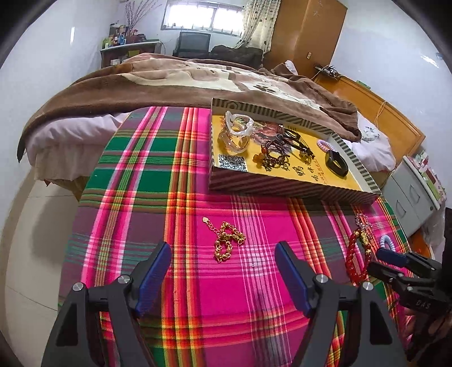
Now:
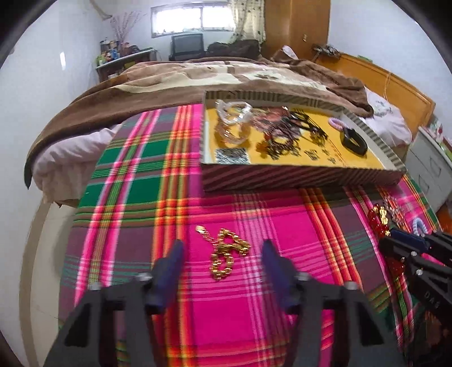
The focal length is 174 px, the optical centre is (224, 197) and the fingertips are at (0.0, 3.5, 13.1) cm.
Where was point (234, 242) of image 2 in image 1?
[233, 233]
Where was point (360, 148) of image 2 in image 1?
[341, 169]
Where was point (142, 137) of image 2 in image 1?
[150, 131]
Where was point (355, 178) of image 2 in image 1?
[334, 195]
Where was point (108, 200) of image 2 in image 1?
[119, 186]
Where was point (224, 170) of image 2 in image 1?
[228, 174]
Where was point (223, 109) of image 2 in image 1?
[229, 120]
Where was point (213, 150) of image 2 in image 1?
[217, 154]
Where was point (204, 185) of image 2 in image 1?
[209, 184]
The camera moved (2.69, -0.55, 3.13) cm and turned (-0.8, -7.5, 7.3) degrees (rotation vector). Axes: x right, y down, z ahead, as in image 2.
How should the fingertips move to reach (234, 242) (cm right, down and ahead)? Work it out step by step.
In image 1: (233, 233)
Lens distortion: small
Corrected for the turn = (233, 233) rotated by (0.8, 7.5, -7.3) degrees = (260, 228)
Shift in x = 260 − 234 = 26 px
Pixels from centre = 260 − 224 = 36 px
Depth = (focal length × move right − pixels from centre × move ahead) / shift = (174 × 2.69 − 36 × 3.13) / 26 = (468.06 − 112.68) / 26 = 355.38 / 26 = 13.7 cm
Right of the camera = (x − centre x) × depth / focal length = (234 − 224) × 13.7 / 174 = 0.8 cm
Down from the camera = (y − centre y) × depth / focal length = (242 − 197) × 13.7 / 174 = 3.5 cm
Offset = (right, down, depth) − fingertips = (0.8, 3.5, 13.7) − (0.0, 3.5, 13.1) = (0.8, 0.0, 0.6) cm
Between the fingers? maybe
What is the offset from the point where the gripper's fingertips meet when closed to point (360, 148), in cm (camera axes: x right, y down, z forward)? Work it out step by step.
In image 1: (341, 169)
Lens distortion: too large to triangulate
Depth ≈ 21.5 cm
Right of the camera ≈ 22.7 cm
Down from the camera ≈ -8.3 cm
Offset = (right, down, depth) − fingertips = (22.7, -8.3, 21.5) − (0.0, 3.5, 13.1) = (22.7, -11.8, 8.4) cm
Between the fingers? no
